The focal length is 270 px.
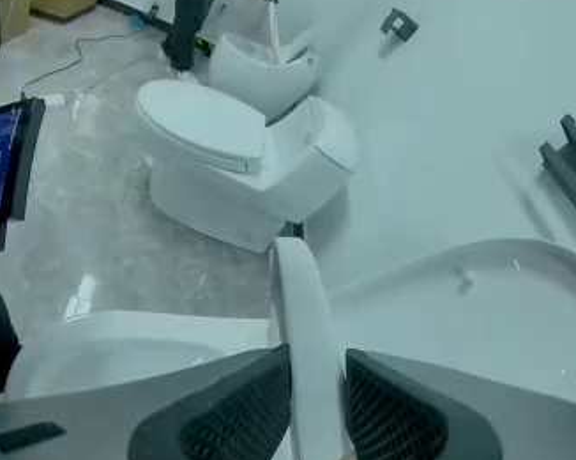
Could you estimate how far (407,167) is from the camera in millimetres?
787

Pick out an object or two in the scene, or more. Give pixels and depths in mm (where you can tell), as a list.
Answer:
- seat (301,289)
- upright lid (516,315): 267 mm
- bowl (110,351): 399 mm

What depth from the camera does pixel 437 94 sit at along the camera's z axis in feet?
2.435

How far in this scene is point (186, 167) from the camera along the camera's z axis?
0.773m

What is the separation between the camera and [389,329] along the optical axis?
405 millimetres

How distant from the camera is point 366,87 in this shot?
1.158 metres

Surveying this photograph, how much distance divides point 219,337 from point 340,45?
6.553 ft

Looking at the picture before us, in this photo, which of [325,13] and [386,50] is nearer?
[386,50]

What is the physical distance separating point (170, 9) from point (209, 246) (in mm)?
1923

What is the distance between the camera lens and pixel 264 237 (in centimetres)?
110.8

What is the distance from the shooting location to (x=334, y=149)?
2.454 ft

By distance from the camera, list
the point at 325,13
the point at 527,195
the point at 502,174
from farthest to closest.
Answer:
the point at 325,13 → the point at 502,174 → the point at 527,195

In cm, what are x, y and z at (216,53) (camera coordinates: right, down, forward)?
(-44.3, -102.1, 138.8)

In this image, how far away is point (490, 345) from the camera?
282 mm

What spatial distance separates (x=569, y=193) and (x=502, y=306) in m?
0.300

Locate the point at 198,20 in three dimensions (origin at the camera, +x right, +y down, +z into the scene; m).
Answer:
(-0.615, -1.338, 1.439)

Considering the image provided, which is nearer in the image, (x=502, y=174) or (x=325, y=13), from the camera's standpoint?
(x=502, y=174)

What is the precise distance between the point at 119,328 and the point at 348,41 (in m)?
1.965
